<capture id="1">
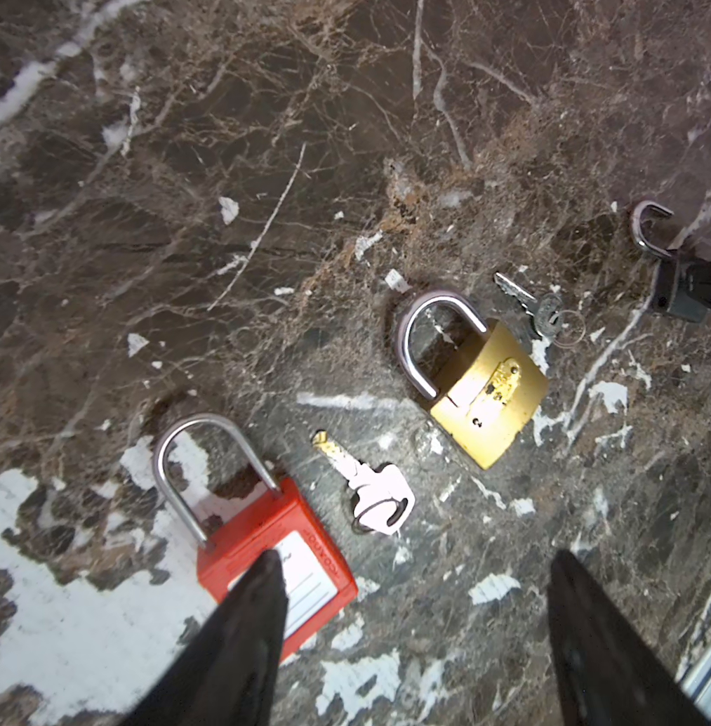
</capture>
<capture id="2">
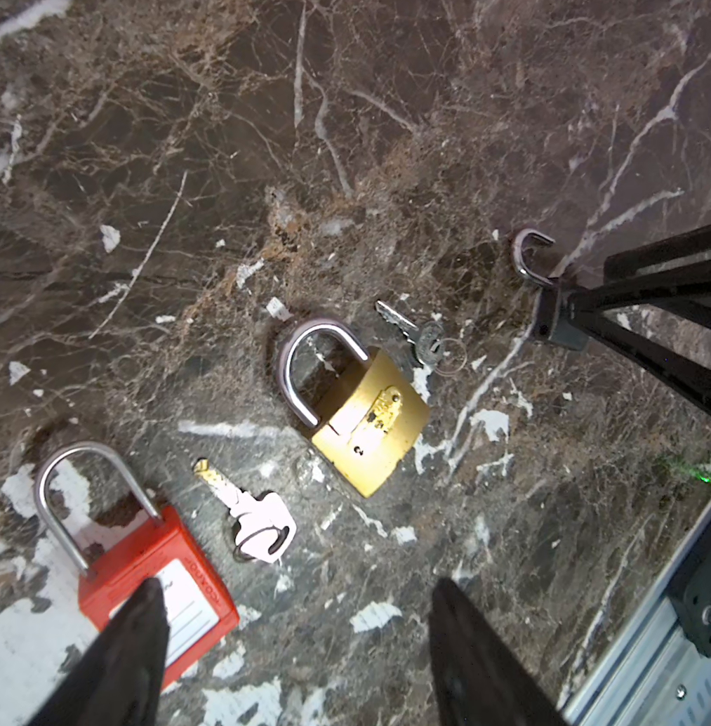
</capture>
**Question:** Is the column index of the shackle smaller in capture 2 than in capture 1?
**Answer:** yes

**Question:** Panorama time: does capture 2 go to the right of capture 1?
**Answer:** yes

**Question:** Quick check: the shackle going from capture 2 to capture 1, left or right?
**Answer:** right

